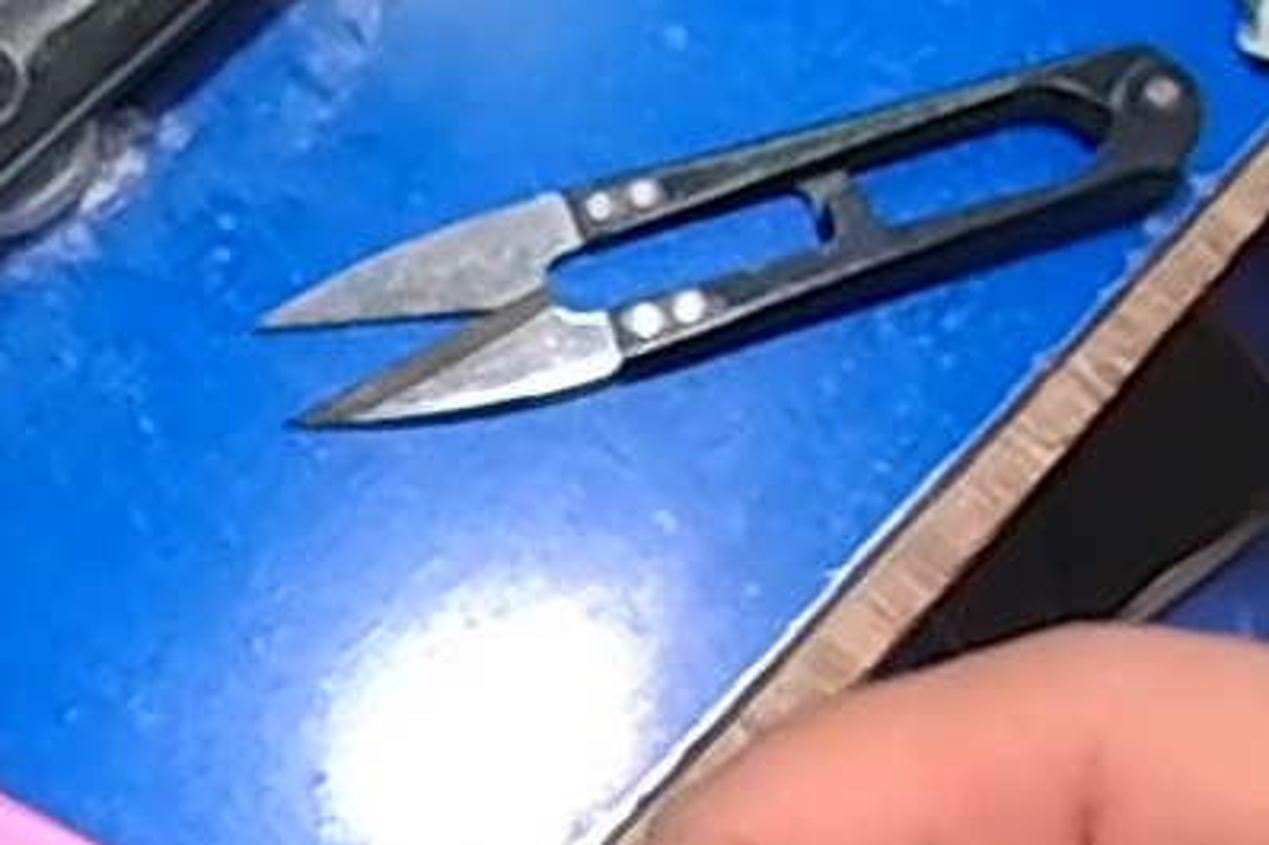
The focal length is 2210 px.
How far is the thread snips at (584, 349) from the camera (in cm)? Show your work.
Edges: (296, 415), (1203, 117)
True size: about 10.7 cm
Size in pixels = sqrt((1203 - 296)^2 + (415 - 117)^2) = 955 px
Distance from the camera = focal length * true size / size in pixels = 2210 * 10.7 / 955 = 24.8 cm
